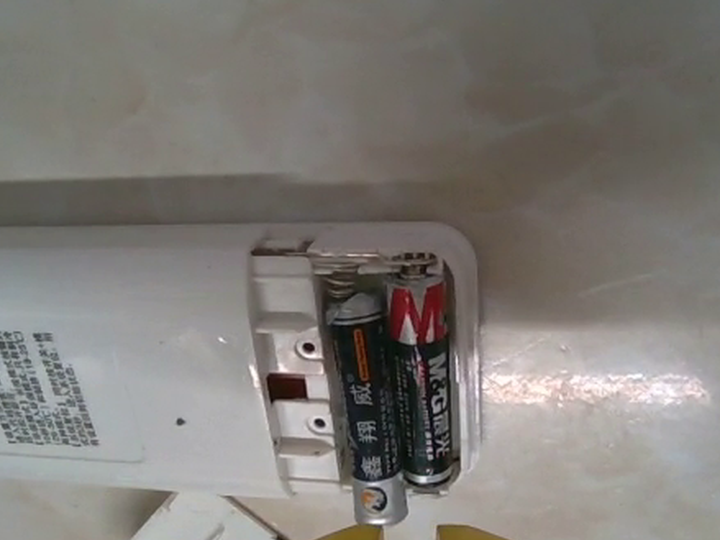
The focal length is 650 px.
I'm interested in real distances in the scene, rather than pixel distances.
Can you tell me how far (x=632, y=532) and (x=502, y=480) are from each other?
2.9 cm

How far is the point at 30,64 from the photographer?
12.1 centimetres

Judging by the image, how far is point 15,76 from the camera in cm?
12.2

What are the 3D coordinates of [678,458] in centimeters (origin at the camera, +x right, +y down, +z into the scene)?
(6.1, 3.6, 11.8)

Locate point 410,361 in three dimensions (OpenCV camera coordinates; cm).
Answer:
(0.9, 1.6, 10.9)

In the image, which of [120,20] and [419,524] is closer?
[120,20]

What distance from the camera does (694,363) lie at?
0.363ft

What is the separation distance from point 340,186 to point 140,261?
0.118ft

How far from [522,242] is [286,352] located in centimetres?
4.5

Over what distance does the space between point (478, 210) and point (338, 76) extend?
0.105 ft

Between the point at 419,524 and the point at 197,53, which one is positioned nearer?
the point at 197,53

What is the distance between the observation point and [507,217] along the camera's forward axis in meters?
0.110

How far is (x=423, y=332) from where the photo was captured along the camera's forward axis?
0.350 feet

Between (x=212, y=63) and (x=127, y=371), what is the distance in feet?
0.183

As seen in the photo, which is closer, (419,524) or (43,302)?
(43,302)

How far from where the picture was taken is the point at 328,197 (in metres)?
0.116

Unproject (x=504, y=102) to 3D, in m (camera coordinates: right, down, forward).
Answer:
(0.023, -0.027, 0.103)

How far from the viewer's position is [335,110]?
110 mm

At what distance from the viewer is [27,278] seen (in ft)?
0.379

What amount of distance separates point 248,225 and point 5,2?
0.181ft

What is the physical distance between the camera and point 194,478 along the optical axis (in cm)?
12.4
